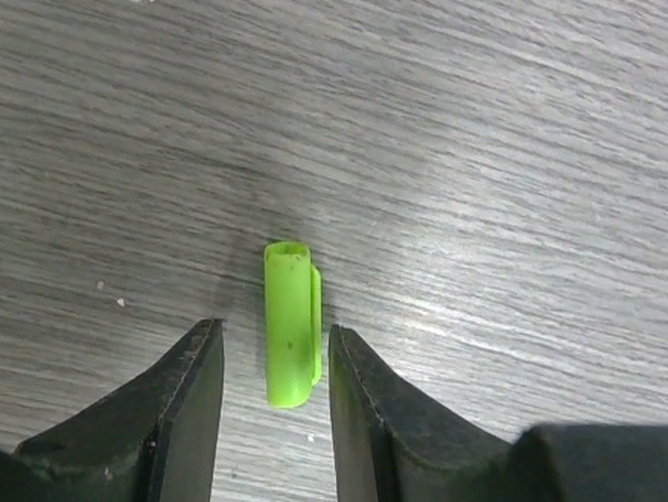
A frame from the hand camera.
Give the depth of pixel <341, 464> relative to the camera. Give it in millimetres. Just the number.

114

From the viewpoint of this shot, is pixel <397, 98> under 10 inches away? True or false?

true

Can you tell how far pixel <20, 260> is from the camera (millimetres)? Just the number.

135

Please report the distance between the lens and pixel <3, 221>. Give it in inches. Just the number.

5.2

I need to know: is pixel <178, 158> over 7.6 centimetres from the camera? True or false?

true

